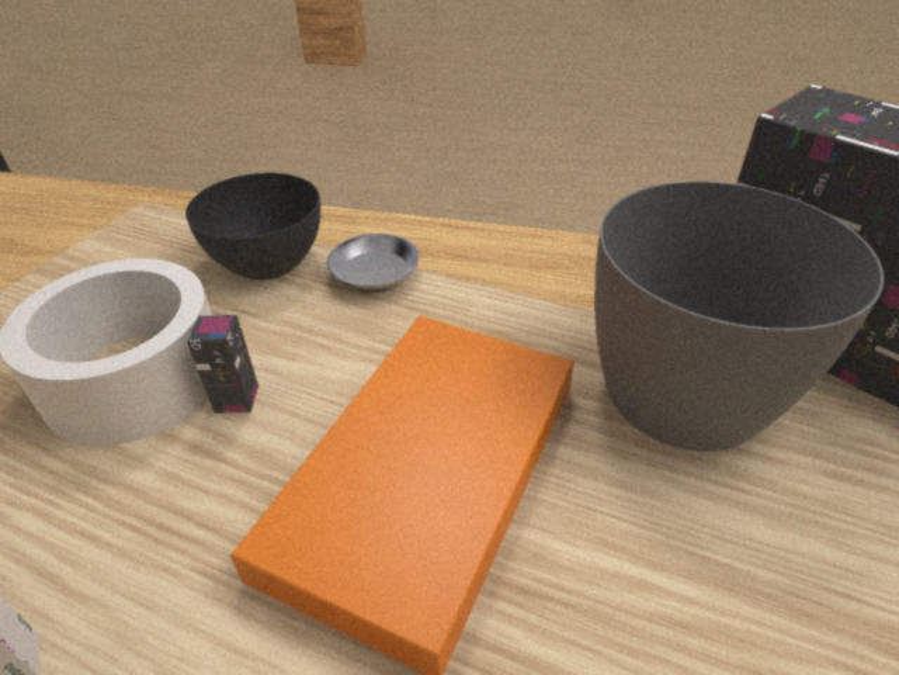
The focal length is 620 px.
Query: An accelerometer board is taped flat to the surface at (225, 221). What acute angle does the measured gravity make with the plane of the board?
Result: About 26 degrees
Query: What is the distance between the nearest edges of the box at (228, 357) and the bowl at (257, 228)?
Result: About 8.1 cm
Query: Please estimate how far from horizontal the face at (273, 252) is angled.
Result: About 77 degrees
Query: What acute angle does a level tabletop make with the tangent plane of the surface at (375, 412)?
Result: About 0 degrees
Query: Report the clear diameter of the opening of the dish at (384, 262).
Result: About 6.0 cm
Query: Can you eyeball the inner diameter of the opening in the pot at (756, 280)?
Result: About 11.8 cm
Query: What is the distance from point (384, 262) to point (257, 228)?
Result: About 10.2 cm
